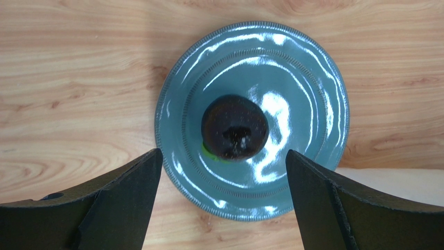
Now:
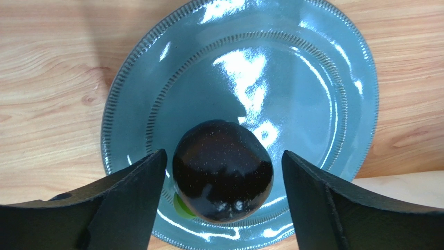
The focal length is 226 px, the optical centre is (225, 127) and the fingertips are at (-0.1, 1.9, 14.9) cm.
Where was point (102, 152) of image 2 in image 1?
[154, 120]
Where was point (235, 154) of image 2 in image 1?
[241, 114]
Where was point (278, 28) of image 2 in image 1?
[272, 48]
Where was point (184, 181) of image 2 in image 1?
[207, 130]
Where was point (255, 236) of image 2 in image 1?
[257, 209]
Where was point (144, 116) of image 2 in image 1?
[184, 96]
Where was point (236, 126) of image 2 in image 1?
[241, 101]
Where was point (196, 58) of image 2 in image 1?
[219, 63]
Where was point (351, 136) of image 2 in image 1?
[331, 129]
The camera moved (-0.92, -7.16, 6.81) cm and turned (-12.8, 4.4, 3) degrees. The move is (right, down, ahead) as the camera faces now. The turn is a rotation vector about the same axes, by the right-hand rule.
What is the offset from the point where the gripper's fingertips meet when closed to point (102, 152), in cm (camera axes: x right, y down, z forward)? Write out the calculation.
Match in image 1: (154, 120)
Lens distortion: small
Corrected for the turn = (154, 120) rotated by (12.8, -4.4, -3) degrees = (130, 72)
Shift in y = 72 - 152 = -80 px
Pixels from centre = 72 - 127 = -55 px
Depth = (focal length · move down - pixels from centre · move ahead) / shift = (226 · (-7.16) - (-55) · 6.81) / (-80) = (-1618.16 - (-374.55)) / (-80) = -1243.61 / (-80) = 15.5 cm
Right of the camera = (x - centre x) · depth / focal length = (102 - 225) · 15.5 / 226 = -8.4 cm
Down from the camera = (y - centre y) · depth / focal length = (152 - 127) · 15.5 / 226 = 1.7 cm
From the fingertips = (right, down, depth) - fingertips = (-8.4, 1.7, 15.5) - (-0.1, 1.9, 14.9) = (-8.3, -0.2, 0.6) cm
Between the fingers? no
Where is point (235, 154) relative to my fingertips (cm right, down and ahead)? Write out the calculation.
Match in image 1: (241, 114)
Lens distortion: small
Corrected for the turn = (241, 114) rotated by (12.8, -4.4, -3) degrees = (222, 61)
Shift in y = 61 - 154 = -93 px
Pixels from centre = 61 - 127 = -66 px
Depth = (focal length · move down - pixels from centre · move ahead) / shift = (226 · (-7.16) - (-66) · 6.81) / (-93) = (-1618.16 - (-449.46)) / (-93) = -1168.7 / (-93) = 12.6 cm
Right of the camera = (x - centre x) · depth / focal length = (235 - 225) · 12.6 / 226 = 0.6 cm
Down from the camera = (y - centre y) · depth / focal length = (154 - 127) · 12.6 / 226 = 1.5 cm
From the fingertips = (right, down, depth) - fingertips = (0.6, 1.5, 12.6) - (-0.1, 1.9, 14.9) = (0.7, -0.4, -2.3) cm
Between the fingers? no
